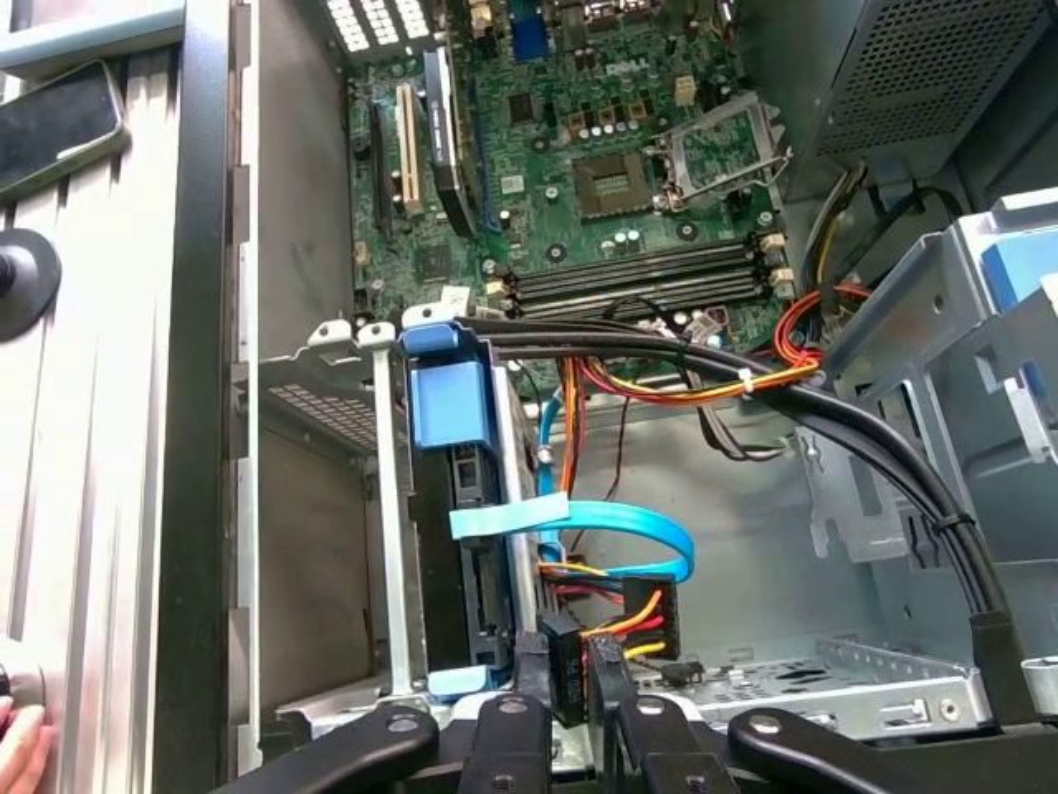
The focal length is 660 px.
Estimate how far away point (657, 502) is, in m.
0.349
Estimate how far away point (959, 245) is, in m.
0.203
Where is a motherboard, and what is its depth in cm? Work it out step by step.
Location: (564, 164)
Opposite edges: (352, 176), (776, 176)
Size in the image = 776 - 352 = 424 px
Physical size: about 25.4 cm
Depth = focal length * physical size / size in the image = 660 * 25.4 / 424 = 39.5 cm
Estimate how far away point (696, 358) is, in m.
0.283
